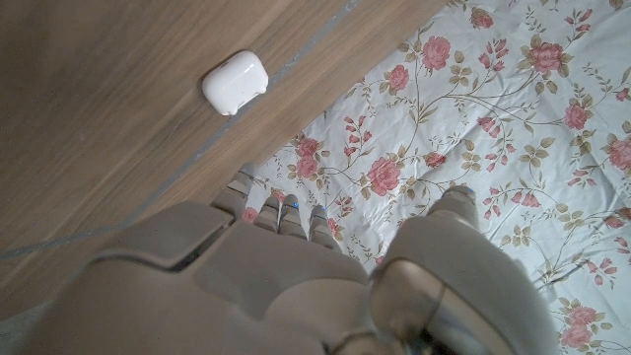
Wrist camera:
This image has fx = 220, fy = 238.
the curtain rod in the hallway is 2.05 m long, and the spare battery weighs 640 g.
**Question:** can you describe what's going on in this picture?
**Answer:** a grey robot hand reaches in from the bottom, over a brown wood-look surface and a pale cloth printed with pink flowers. a small, glossy white rounded case lies on the wood-look part, near a thin greyish line.

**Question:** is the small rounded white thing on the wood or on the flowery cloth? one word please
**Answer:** wood

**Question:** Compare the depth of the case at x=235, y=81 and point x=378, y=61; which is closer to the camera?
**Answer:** The case at x=235, y=81.

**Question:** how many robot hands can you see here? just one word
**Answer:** one

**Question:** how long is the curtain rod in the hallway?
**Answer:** the curtain rod in the hallway is 2.05 m long.

